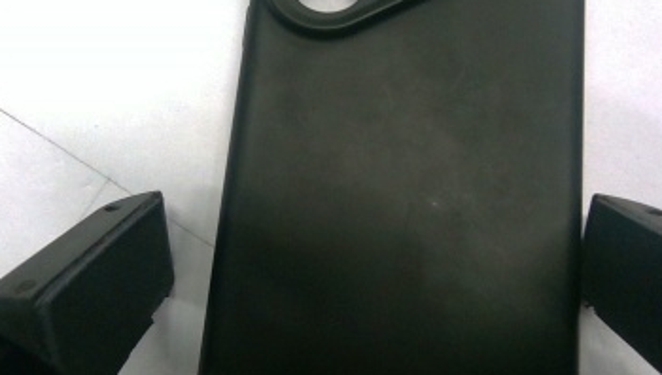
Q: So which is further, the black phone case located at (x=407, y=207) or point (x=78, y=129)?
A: Point (x=78, y=129) is more distant.
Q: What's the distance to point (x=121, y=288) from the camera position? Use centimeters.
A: It's about 6.9 cm away.
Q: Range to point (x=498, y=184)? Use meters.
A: Point (x=498, y=184) sits about 0.085 m away.
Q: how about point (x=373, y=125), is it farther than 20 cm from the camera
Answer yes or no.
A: no
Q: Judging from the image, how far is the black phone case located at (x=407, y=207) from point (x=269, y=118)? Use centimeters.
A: My estimate is 3.6 cm.
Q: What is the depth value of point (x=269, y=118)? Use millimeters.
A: It's roughly 91 mm from the lens.
